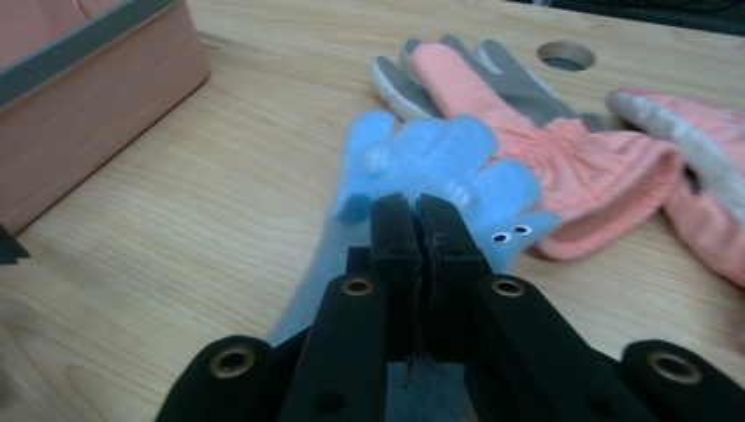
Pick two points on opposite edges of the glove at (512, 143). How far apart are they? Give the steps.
True span ≈ 21.0 cm
Opposite edges: (373, 62), (643, 220)
Span in the image = sqrt((643 - 373)^2 + (220 - 62)^2) = 313 px
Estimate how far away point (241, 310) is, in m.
0.214
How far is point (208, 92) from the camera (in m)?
0.341
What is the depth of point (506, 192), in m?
0.111
